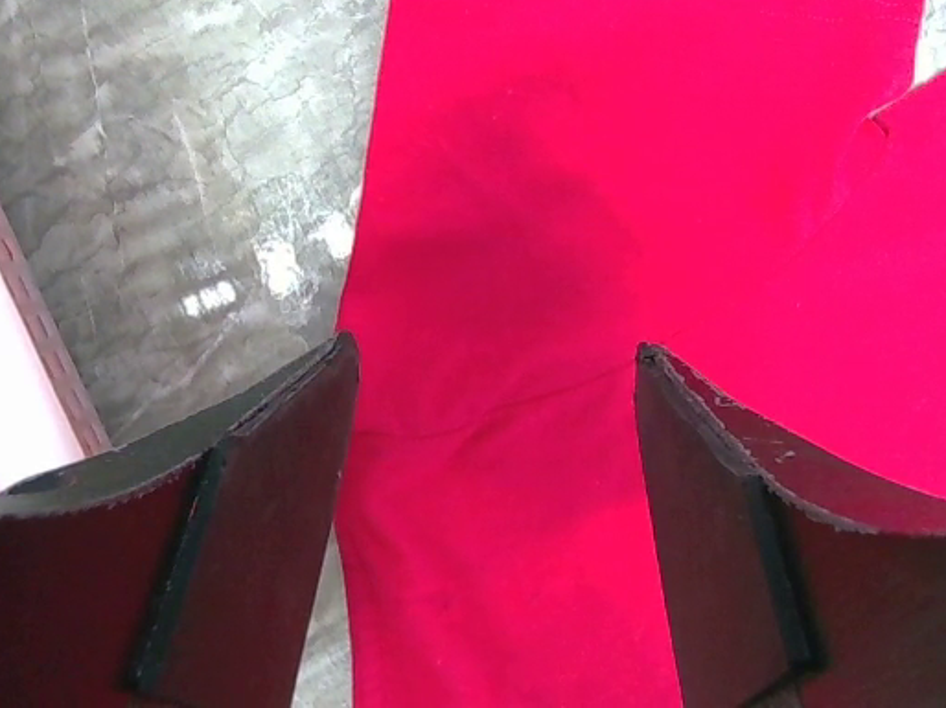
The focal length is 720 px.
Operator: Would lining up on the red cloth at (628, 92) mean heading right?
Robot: yes
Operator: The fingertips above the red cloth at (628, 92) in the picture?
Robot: no
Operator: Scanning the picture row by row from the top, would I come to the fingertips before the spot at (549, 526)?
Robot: yes
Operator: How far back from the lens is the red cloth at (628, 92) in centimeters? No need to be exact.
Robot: approximately 23 cm
